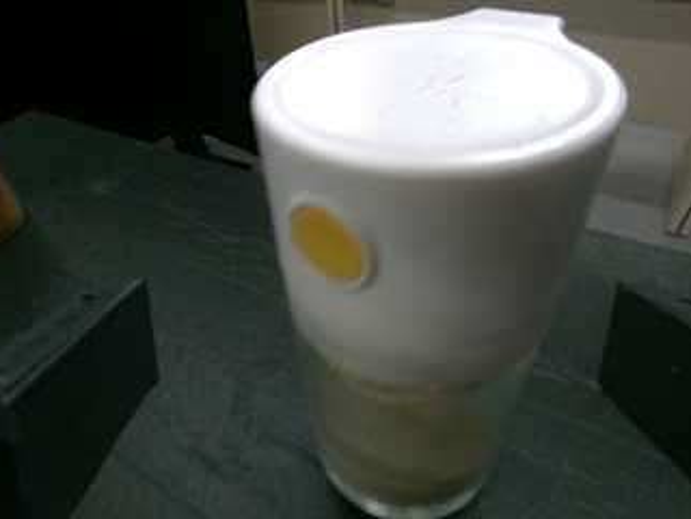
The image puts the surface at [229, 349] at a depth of 0.285 m.
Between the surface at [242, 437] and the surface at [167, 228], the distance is 0.193 m.
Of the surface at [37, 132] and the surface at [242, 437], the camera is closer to the surface at [242, 437].
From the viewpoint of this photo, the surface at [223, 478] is 0.229 m away.
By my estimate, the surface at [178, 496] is 0.223 m from the camera.
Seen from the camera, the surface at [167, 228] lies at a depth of 0.369 m.
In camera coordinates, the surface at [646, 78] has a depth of 1.433 m.
